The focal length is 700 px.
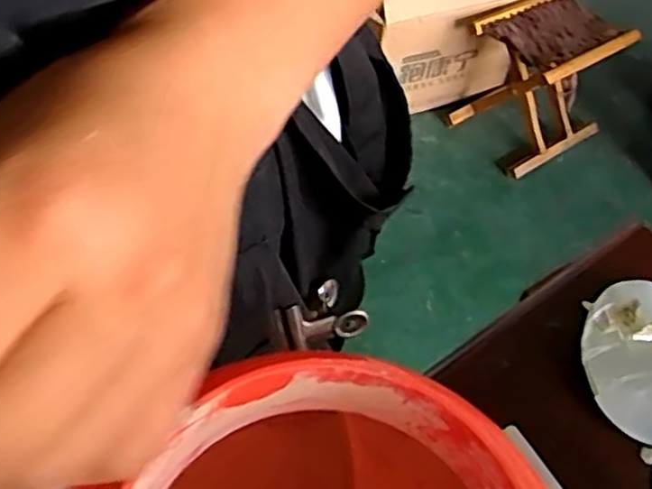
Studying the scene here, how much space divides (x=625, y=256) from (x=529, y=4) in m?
1.25

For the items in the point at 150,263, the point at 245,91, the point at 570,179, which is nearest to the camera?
the point at 150,263

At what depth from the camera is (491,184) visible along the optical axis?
5.881 ft

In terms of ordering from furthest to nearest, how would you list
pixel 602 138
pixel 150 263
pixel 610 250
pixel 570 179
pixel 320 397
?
pixel 602 138, pixel 570 179, pixel 610 250, pixel 320 397, pixel 150 263

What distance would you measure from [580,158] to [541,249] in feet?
1.75

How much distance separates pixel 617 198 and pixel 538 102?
311mm

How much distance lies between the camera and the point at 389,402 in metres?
0.23

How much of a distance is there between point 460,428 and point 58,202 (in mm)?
137

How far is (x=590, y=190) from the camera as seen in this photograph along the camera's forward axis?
5.862 feet

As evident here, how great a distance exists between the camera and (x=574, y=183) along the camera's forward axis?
1.82 m

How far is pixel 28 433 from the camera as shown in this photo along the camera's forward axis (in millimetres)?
140

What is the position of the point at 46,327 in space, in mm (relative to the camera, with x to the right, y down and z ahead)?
(-54, 16, 134)

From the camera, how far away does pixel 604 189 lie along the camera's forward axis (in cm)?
179.7

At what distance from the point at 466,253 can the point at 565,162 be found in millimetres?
528

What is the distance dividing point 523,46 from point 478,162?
1.108ft

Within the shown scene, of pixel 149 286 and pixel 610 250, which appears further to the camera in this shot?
pixel 610 250

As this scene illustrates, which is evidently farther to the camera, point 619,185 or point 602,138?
point 602,138

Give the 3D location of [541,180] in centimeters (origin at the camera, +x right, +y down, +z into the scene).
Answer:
(55.4, -16.3, 178.5)

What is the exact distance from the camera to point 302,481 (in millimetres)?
335

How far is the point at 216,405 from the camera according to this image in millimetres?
213

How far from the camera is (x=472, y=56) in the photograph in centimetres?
177.5

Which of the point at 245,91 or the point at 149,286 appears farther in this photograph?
the point at 245,91

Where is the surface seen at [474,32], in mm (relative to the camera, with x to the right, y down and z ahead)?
(360, -513, 1680)
